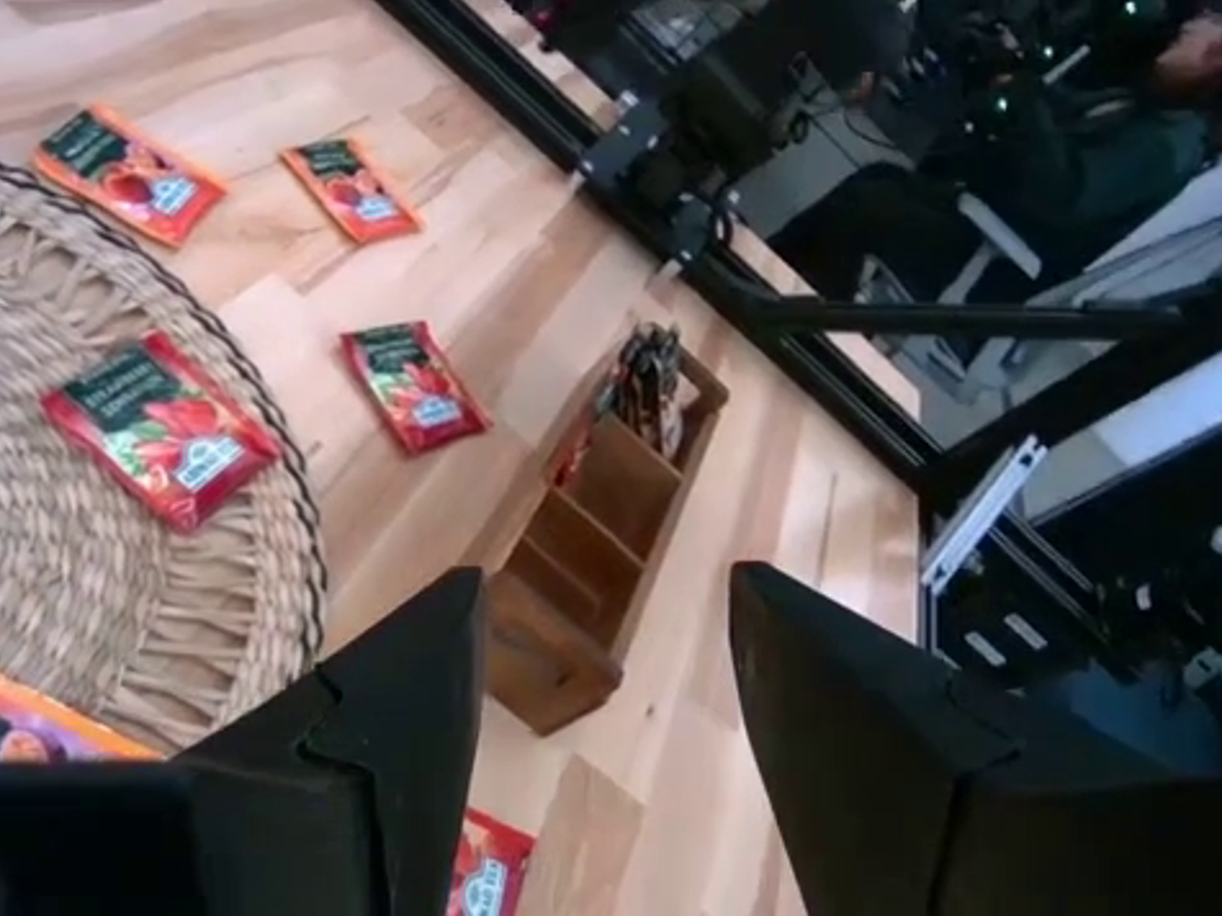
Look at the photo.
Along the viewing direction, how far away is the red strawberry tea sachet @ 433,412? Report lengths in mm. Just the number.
445
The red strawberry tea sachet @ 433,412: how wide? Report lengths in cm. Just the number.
7.7
